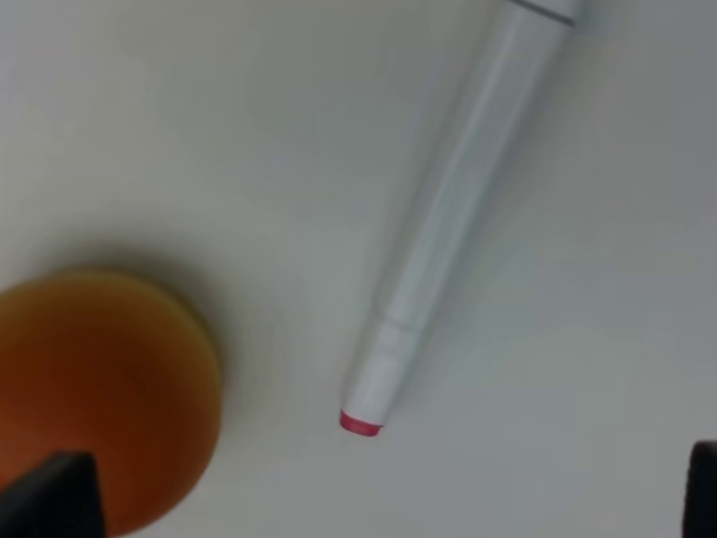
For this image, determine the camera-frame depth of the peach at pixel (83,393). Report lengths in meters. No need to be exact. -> Approx. 0.17 meters
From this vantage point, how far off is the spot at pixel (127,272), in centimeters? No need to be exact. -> Approx. 22 centimeters
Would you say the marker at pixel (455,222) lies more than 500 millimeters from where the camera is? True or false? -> False
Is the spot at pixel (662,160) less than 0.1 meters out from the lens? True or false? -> False
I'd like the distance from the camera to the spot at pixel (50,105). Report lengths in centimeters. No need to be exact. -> Approx. 20 centimeters
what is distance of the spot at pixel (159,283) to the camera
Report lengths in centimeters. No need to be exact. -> Approx. 22 centimeters
